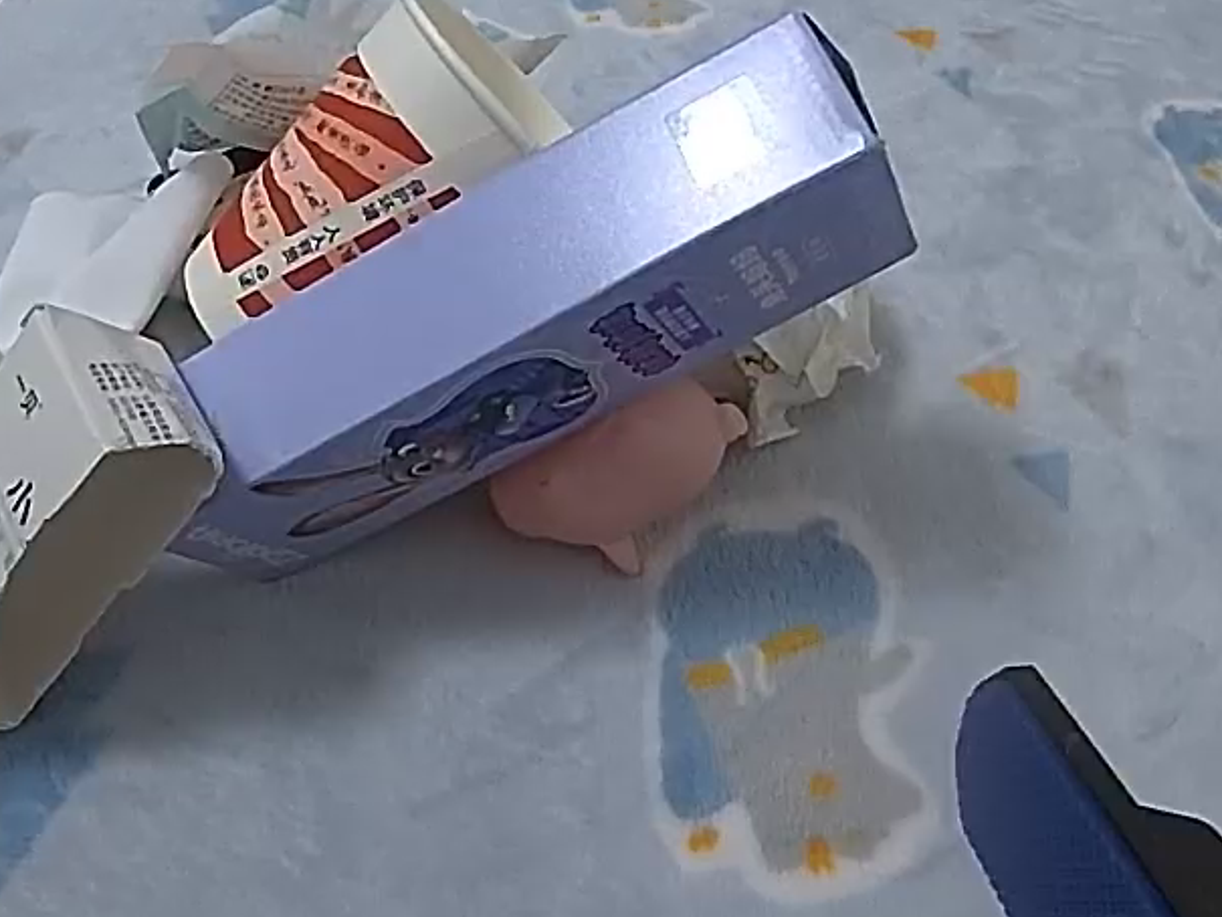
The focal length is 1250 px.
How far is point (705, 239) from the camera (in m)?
0.194
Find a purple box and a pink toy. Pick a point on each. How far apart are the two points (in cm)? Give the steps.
Purple box: pixel (695, 219), depth ≈ 19.4 cm
Pink toy: pixel (651, 455), depth ≈ 23.8 cm
Offset across the image ≈ 4.0 cm
Depth offset = 23.8 - 19.4 = 4.4 cm
Straight-line distance = √(offset across the image² + depth offset²) = √(4.0² + 4.4²) = 5.9 cm
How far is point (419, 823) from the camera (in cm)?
21.5
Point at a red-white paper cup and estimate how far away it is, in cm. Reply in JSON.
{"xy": [427, 108], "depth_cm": 23.7}
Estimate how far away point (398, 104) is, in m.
0.240
